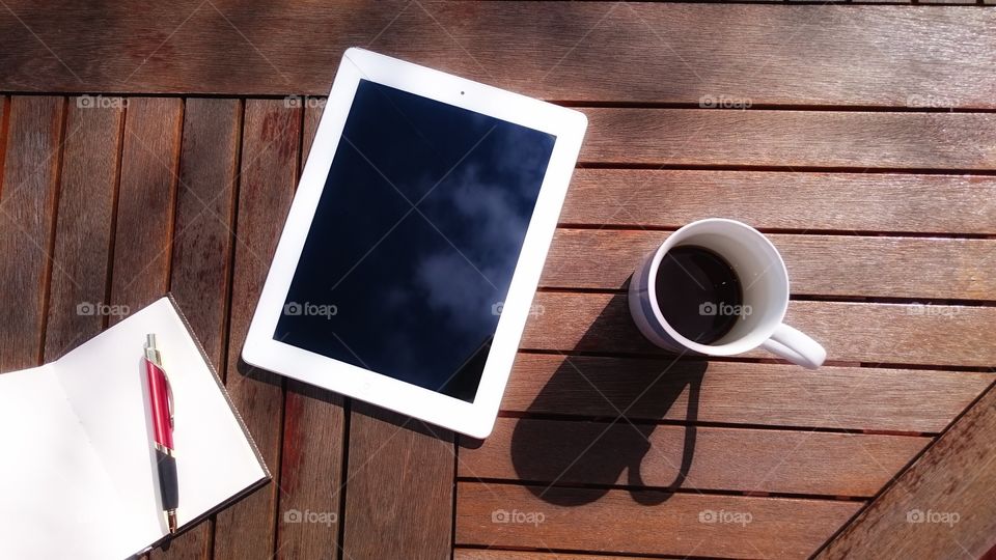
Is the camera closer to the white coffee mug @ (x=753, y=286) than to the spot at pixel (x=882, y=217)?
yes
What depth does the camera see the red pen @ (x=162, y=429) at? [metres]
about 0.488 metres
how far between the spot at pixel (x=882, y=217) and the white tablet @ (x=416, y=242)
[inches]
about 13.7 inches
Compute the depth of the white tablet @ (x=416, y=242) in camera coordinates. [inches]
about 20.0 inches
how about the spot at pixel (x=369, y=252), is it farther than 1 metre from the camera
no
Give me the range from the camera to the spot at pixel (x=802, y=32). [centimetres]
about 54.7 centimetres
